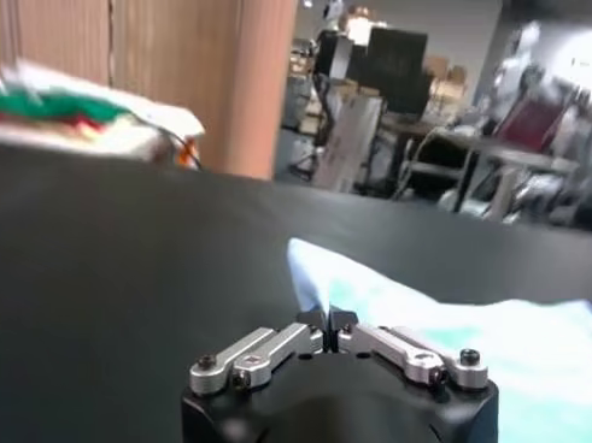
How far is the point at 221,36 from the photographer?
1.725 metres

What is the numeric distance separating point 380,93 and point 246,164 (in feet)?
3.392

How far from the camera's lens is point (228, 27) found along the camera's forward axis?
1716 mm

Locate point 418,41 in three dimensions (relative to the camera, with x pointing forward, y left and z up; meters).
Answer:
(2.069, -0.652, 0.953)

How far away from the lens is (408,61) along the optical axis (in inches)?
82.24

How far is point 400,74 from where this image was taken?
211.1 cm

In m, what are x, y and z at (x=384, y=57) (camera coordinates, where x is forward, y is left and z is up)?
(2.140, -0.481, 0.895)

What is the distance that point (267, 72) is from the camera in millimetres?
1427

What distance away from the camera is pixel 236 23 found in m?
1.721

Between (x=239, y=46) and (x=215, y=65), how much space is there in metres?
0.178

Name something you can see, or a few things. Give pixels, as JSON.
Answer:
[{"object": "blue fabric", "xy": [491, 348]}]

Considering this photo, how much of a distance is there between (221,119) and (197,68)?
28.8cm

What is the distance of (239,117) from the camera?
1.537 meters

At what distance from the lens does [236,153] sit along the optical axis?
1518mm
